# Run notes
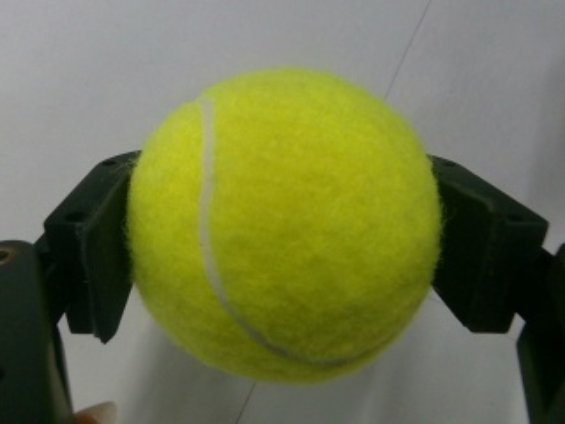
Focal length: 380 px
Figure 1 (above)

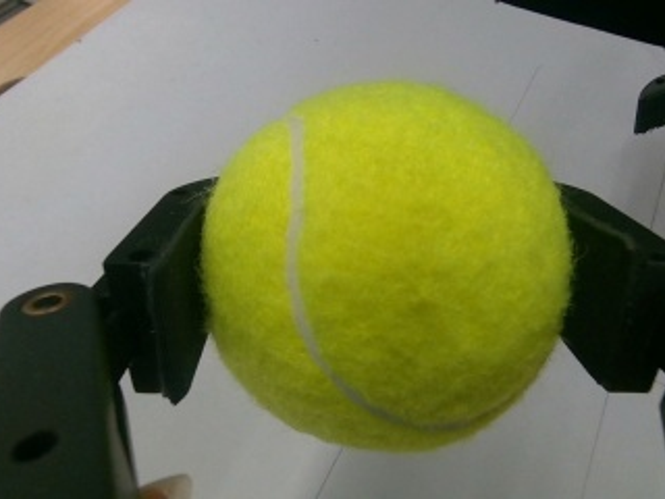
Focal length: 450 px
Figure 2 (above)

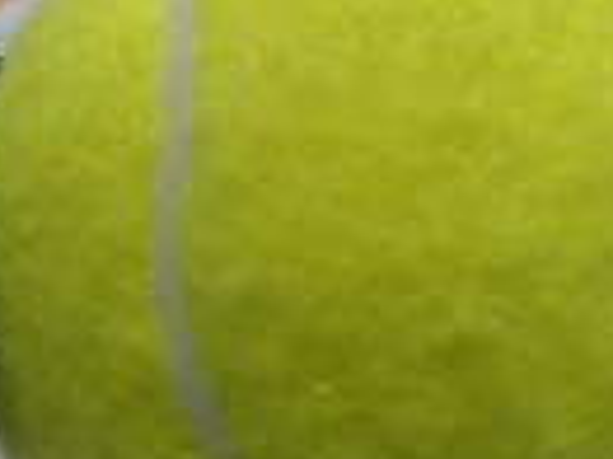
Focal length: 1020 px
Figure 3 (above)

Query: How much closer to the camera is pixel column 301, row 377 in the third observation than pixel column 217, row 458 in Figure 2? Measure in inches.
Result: 5.3 inches.
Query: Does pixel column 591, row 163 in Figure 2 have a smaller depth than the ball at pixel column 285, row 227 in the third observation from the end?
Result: No.
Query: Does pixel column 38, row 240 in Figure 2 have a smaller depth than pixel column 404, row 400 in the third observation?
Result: No.
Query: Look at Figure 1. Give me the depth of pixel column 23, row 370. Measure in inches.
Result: ~1.9 inches.
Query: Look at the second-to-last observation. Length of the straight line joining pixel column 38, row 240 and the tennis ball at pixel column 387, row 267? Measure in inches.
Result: ~9.9 inches.
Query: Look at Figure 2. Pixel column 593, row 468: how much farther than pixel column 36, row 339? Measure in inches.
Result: ~4.5 inches.
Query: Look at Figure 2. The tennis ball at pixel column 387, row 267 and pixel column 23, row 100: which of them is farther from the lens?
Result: Pixel column 23, row 100.
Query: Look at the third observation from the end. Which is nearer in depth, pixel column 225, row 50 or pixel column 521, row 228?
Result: Pixel column 521, row 228.
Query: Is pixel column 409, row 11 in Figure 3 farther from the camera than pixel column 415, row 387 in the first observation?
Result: No.
